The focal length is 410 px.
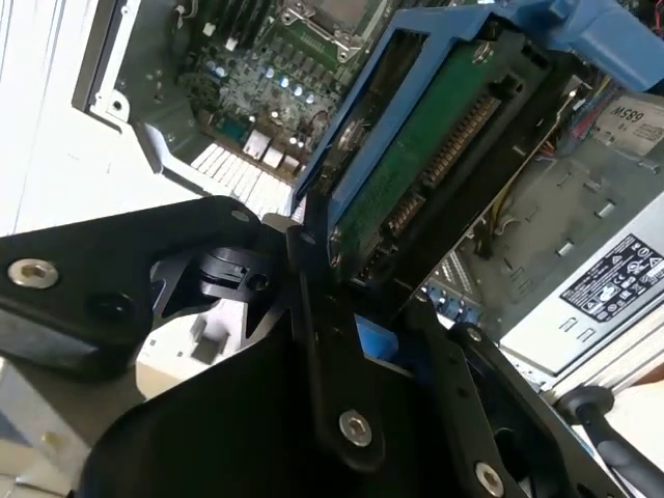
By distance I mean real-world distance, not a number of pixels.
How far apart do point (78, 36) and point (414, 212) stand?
23.5cm

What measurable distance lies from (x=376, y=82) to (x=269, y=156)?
0.22 meters

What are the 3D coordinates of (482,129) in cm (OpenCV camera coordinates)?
(3.7, -2.8, 9.9)

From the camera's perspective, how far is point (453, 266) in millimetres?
403

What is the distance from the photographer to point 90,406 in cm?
6.2

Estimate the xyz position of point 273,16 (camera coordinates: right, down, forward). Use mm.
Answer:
(-49, -198, 350)

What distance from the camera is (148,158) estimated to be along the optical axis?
0.27m

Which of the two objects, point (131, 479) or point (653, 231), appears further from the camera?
point (653, 231)

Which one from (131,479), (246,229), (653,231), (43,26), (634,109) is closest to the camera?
(131,479)

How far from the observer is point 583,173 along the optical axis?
0.34 metres

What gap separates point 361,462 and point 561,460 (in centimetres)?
4.9

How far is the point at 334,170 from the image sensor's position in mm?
165

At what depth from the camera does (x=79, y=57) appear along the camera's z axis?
23.7cm

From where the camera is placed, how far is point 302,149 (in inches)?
15.89

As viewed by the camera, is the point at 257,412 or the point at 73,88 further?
the point at 73,88

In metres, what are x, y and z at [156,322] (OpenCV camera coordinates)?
(-0.038, 0.016, 0.090)

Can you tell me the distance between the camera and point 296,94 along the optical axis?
0.38 meters

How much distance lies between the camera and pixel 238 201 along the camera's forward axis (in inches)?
4.54

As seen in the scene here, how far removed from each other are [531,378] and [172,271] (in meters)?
0.34

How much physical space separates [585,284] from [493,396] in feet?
0.81

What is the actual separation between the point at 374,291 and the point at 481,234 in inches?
12.44

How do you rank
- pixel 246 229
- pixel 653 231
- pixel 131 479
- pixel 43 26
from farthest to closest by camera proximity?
1. pixel 653 231
2. pixel 43 26
3. pixel 246 229
4. pixel 131 479

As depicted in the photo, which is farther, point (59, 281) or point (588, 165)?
point (588, 165)
